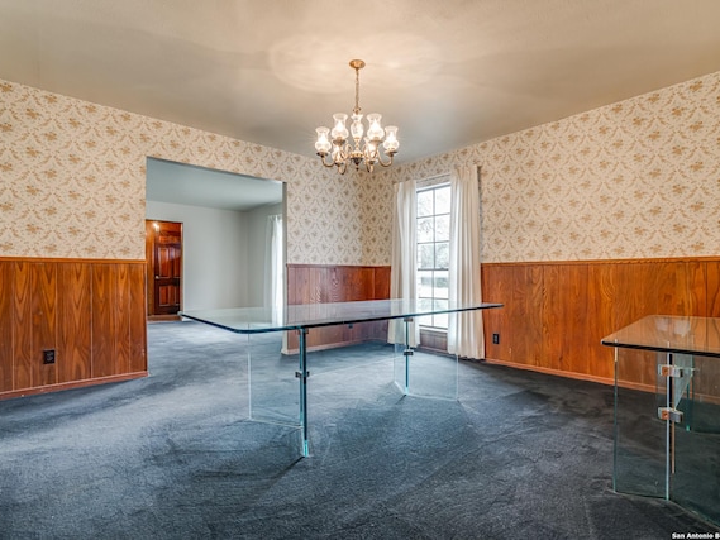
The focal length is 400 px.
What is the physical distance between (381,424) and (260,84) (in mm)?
2601

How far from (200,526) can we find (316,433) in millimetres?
965

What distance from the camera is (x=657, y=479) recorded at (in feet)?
5.74

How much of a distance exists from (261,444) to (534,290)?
116 inches

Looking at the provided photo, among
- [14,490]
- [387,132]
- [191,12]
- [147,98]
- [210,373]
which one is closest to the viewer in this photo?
[14,490]

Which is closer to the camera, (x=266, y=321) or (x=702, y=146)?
(x=266, y=321)

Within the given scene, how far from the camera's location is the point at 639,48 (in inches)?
99.2

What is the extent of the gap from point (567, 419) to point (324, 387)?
185 cm

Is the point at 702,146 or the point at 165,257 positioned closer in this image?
the point at 702,146

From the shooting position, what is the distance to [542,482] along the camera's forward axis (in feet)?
5.98

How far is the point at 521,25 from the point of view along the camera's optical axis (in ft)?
7.57

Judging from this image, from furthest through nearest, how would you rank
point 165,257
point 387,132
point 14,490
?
point 165,257, point 387,132, point 14,490

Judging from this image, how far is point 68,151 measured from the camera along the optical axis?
11.3ft

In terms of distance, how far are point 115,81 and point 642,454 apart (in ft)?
13.6

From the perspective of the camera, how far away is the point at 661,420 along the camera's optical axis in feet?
5.77

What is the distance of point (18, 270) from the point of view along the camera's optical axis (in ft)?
10.6

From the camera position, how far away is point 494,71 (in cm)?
283

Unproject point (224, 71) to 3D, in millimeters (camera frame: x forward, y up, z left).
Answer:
(2889, 1407, 954)

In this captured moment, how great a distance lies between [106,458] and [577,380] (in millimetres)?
3564

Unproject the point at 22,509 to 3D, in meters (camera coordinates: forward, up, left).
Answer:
(1.69, -0.97, 1.37)

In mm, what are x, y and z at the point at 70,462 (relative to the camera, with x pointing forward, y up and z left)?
(2108, -979, 1471)

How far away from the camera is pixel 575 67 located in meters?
2.77
